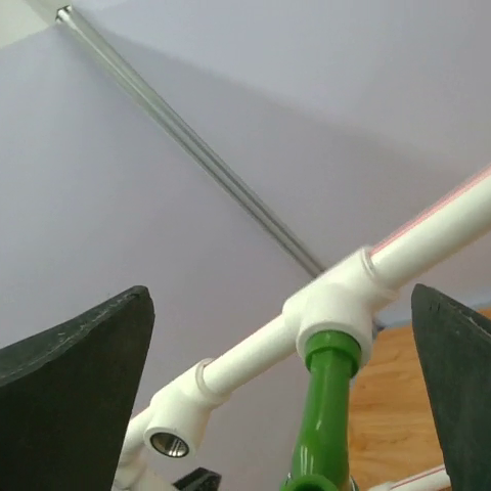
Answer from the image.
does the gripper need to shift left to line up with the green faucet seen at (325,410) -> no
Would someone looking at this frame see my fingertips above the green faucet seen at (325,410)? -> yes
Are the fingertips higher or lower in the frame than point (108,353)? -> higher
